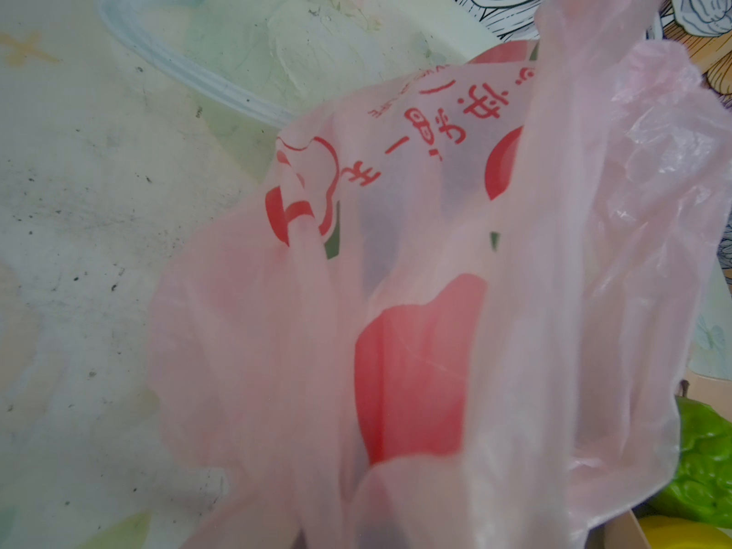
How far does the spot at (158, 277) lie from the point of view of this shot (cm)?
around 14.8 cm

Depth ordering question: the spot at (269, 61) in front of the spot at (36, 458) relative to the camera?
nope

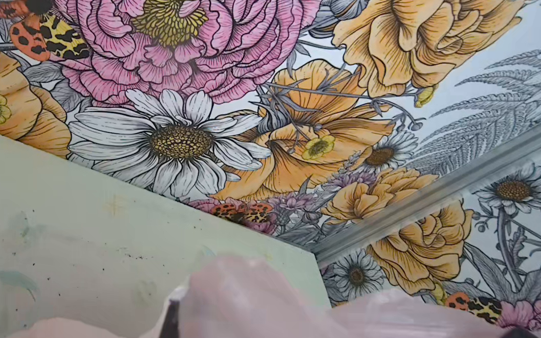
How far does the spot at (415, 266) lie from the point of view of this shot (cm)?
around 88.7 cm

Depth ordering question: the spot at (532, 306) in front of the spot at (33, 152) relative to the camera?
nope

